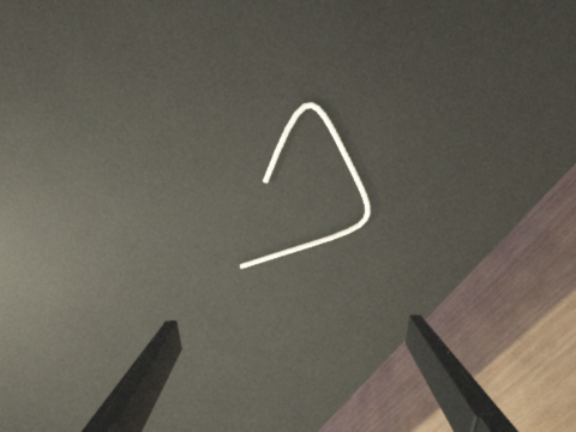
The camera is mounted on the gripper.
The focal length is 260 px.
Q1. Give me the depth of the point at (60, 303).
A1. Roughly 37.0 centimeters

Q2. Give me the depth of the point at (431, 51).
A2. Roughly 25.5 centimeters

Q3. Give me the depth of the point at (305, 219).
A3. Roughly 31.4 centimeters

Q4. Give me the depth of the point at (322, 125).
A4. Roughly 28.1 centimeters

